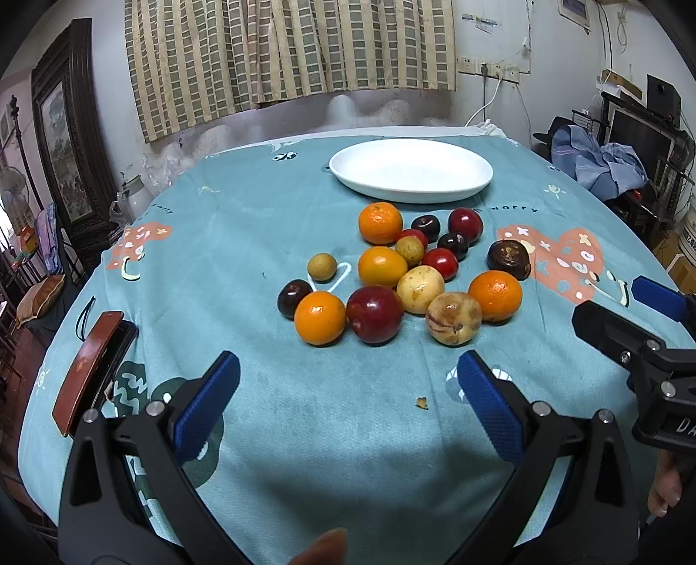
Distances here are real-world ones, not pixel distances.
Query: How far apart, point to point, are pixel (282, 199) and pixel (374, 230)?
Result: 18.3 cm
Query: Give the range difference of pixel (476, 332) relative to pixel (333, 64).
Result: -68.4 cm
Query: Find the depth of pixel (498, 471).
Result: 10.3 cm
